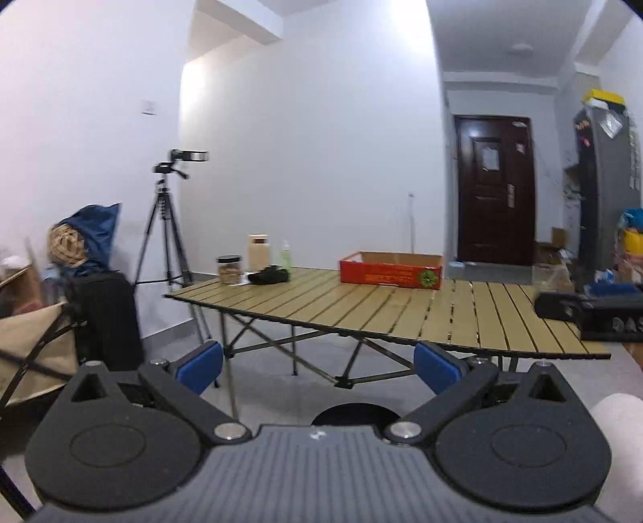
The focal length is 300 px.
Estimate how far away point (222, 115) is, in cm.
274.4
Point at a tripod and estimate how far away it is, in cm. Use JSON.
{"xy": [161, 206], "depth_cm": 127.4}
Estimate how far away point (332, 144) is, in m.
2.23
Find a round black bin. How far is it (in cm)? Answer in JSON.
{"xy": [380, 416], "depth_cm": 65.8}
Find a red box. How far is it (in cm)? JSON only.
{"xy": [402, 269], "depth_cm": 89.0}
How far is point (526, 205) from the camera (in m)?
3.40
